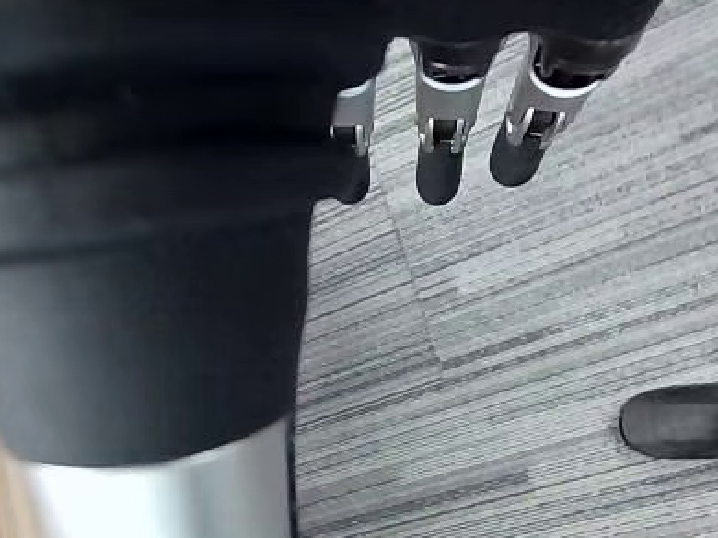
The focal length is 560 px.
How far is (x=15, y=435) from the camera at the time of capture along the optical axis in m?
0.05

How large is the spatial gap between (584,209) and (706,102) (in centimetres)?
14.7

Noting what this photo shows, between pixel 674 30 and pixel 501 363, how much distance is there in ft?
1.23

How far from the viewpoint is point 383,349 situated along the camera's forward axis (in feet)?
2.06

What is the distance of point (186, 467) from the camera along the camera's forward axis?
51 millimetres

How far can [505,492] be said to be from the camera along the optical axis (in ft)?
1.81

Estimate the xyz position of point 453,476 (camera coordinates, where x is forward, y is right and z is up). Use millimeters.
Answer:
(572, 101, -221)

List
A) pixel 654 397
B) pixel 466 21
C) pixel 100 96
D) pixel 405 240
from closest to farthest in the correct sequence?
pixel 100 96 → pixel 466 21 → pixel 654 397 → pixel 405 240

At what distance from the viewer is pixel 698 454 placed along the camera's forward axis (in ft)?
1.55

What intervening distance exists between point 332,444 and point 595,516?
0.934 feet

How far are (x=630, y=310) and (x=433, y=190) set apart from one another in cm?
42.0

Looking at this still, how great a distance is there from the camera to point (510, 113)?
0.520 ft

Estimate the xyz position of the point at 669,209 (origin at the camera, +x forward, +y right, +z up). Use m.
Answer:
(0.549, 0.301, 0.057)

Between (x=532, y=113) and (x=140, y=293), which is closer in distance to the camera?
(x=140, y=293)

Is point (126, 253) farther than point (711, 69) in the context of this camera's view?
No

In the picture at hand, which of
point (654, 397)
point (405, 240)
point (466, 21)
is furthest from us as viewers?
point (405, 240)

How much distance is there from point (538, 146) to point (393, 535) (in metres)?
0.53

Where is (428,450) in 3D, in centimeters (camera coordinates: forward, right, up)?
(58.7, 7.5, -19.8)

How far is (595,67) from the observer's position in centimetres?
12.5

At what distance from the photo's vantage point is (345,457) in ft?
2.03

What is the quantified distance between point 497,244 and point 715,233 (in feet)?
0.66

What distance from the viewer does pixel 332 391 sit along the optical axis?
2.101 ft

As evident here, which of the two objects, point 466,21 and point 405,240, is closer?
point 466,21
